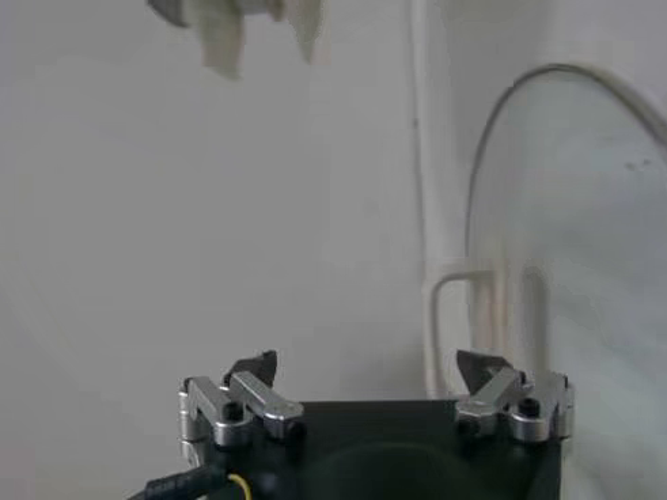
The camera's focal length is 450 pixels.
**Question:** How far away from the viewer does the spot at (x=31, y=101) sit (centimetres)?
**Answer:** Approximately 60.4 cm

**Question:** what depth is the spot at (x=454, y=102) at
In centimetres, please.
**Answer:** Approximately 41.2 cm

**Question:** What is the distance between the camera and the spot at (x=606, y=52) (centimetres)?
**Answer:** Approximately 18.5 cm

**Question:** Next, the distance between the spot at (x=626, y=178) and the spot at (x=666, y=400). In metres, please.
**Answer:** Approximately 0.088 m

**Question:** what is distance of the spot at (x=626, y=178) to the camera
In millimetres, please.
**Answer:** Approximately 179 mm

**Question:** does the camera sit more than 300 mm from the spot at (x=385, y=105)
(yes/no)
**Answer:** Yes

